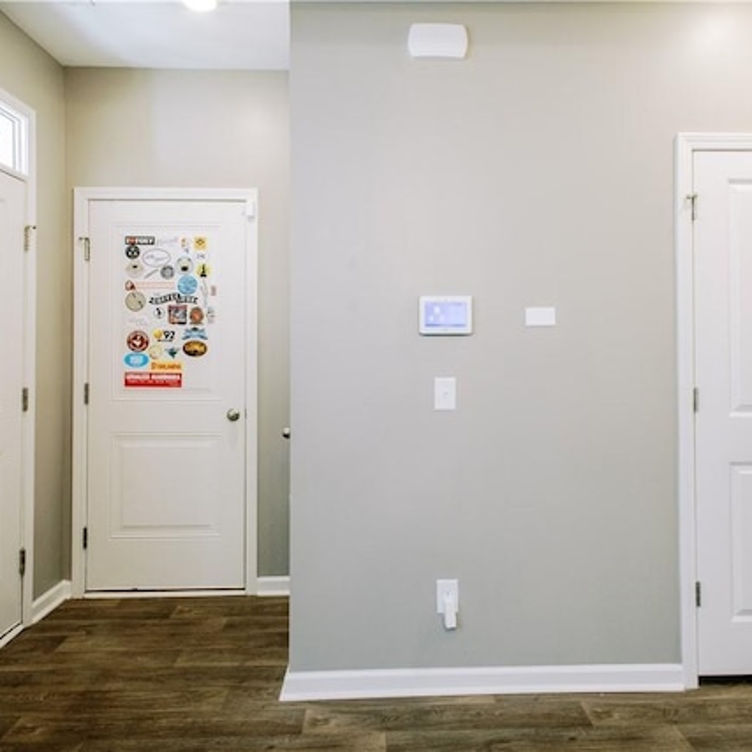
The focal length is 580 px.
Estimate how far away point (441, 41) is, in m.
2.205
